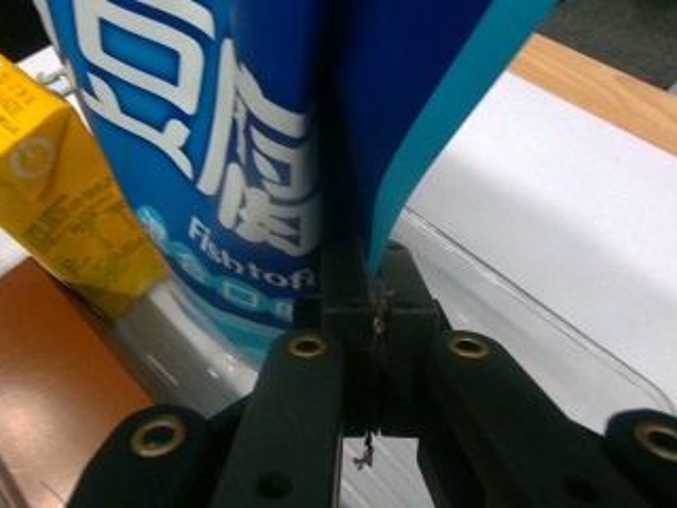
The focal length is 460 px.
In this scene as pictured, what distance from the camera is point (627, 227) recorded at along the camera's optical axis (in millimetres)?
249

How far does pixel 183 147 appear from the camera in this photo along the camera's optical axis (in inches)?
3.85

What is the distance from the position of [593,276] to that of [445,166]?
3.81 inches

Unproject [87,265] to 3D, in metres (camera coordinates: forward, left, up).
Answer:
(0.180, 0.101, -0.005)

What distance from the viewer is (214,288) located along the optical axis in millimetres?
121

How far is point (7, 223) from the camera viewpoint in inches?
5.57

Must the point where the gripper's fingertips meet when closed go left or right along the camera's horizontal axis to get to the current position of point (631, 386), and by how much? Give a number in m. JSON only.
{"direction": "right", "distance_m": 0.125}

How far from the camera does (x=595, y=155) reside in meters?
0.27

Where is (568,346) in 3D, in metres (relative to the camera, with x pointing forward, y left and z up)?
(0.216, -0.105, -0.042)

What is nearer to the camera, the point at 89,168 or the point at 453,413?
the point at 453,413

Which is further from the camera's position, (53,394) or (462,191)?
(462,191)

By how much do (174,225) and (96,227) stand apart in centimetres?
8.2

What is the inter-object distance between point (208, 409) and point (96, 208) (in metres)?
0.10

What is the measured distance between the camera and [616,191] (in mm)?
261

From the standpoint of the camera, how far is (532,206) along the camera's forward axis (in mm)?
256

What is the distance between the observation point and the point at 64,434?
5.40 inches

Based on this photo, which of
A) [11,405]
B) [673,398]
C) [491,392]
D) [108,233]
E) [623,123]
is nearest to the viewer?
[491,392]

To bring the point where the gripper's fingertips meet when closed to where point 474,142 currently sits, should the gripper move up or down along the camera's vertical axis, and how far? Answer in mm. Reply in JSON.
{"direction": "up", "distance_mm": 73}

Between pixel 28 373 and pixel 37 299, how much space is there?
0.03m

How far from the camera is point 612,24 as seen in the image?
53.52 inches

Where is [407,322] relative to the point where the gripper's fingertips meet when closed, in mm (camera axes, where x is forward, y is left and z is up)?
(-34, -9, -5)

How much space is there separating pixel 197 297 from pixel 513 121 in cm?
23.3

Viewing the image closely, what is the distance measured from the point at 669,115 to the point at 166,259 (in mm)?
344

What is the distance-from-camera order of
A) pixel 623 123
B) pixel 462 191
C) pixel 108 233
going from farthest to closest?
pixel 623 123 > pixel 462 191 > pixel 108 233

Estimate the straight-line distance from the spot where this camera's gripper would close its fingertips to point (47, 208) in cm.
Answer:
11.2

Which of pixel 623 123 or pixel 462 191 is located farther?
pixel 623 123

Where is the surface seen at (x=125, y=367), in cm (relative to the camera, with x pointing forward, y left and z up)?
(14.9, 7.1, -3.8)
